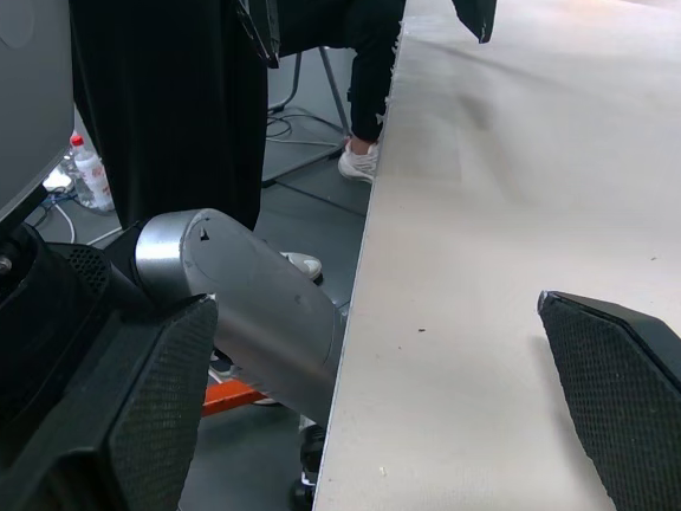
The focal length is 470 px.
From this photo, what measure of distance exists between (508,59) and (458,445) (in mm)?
204

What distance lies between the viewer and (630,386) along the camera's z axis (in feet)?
0.235

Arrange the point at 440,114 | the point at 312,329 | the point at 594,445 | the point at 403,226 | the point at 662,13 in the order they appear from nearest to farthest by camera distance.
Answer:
1. the point at 594,445
2. the point at 403,226
3. the point at 440,114
4. the point at 662,13
5. the point at 312,329

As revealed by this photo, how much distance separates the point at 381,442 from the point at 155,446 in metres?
0.049

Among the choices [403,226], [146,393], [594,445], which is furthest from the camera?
[403,226]

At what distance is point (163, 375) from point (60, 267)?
0.172m

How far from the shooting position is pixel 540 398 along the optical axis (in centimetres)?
10.4

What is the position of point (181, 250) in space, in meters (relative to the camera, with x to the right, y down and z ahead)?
(-0.098, -0.003, 0.287)

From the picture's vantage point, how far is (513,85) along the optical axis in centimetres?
21.6

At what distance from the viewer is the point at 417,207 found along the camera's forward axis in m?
0.154

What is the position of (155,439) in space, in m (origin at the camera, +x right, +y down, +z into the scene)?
(-0.026, 0.026, 0.066)

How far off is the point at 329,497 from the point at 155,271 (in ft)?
0.762

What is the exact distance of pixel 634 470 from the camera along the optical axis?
71 millimetres

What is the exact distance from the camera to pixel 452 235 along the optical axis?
0.473 ft

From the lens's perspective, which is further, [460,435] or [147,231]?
[147,231]

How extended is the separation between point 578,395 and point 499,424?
0.76 inches

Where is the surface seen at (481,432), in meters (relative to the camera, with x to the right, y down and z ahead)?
(0.030, 0.037, 0.099)

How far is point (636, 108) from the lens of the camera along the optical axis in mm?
199

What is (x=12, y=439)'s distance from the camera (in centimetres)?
19.1

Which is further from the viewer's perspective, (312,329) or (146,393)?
(312,329)

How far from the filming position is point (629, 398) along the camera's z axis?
72mm

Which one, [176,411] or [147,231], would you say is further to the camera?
[147,231]

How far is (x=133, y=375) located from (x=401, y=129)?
0.499ft
